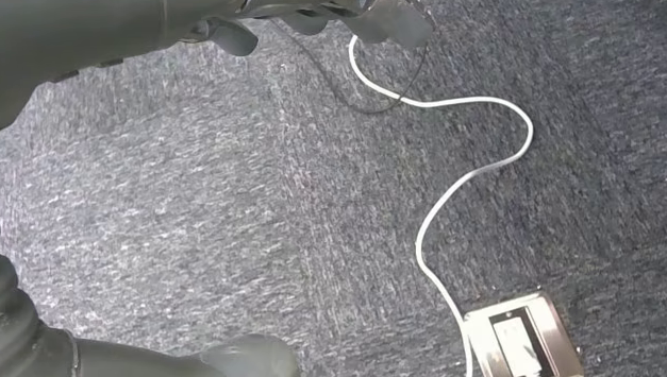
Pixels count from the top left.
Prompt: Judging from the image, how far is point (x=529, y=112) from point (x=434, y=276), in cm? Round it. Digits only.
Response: 28

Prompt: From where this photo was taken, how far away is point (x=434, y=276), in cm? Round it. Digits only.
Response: 62

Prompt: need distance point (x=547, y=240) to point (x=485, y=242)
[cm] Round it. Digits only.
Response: 8

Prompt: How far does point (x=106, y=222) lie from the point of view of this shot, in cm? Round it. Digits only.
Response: 76

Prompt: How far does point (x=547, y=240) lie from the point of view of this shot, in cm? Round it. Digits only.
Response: 61

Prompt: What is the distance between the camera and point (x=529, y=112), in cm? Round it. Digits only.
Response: 67

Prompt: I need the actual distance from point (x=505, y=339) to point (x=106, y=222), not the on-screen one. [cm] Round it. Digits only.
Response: 64

